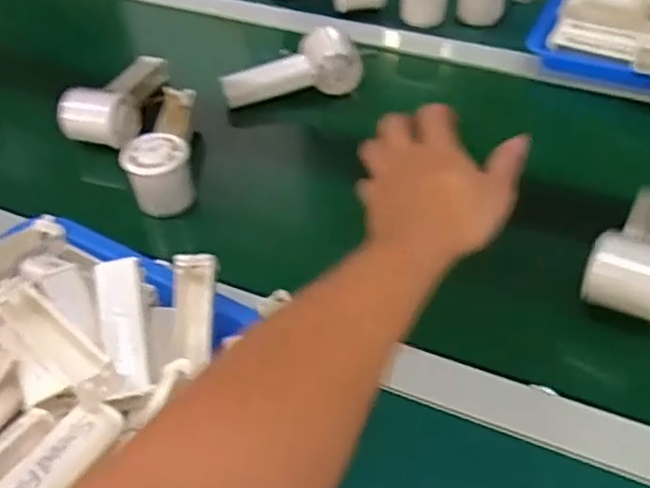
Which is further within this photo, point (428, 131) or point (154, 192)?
point (154, 192)

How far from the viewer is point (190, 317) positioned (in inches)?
19.71

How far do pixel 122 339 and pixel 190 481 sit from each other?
240 millimetres

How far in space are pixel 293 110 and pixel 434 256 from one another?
1.427 feet

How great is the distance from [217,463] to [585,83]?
2.204ft

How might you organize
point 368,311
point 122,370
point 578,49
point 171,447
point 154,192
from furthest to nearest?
point 578,49, point 154,192, point 122,370, point 368,311, point 171,447

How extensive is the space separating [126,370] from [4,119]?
111.2cm

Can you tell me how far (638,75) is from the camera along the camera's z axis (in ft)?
2.417

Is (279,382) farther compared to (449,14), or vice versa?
(449,14)

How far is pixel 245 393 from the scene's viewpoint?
287 mm

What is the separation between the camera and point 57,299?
484mm

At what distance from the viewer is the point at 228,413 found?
10.78 inches

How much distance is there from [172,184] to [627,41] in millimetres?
507

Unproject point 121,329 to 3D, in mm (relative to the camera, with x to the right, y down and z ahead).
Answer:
(-138, 58, 472)

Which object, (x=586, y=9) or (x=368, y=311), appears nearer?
(x=368, y=311)

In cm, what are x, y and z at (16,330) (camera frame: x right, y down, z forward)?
(-20.6, 5.8, 46.4)

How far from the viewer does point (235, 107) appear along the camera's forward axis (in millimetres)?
759

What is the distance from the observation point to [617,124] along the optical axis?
926 millimetres

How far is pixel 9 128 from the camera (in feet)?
4.571

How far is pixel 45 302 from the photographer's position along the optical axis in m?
0.478

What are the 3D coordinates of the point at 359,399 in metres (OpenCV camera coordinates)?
(0.017, 0.076, 0.339)

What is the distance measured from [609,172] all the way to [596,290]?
494mm

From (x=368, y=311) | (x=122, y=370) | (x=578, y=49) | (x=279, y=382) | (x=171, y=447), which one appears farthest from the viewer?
(x=578, y=49)
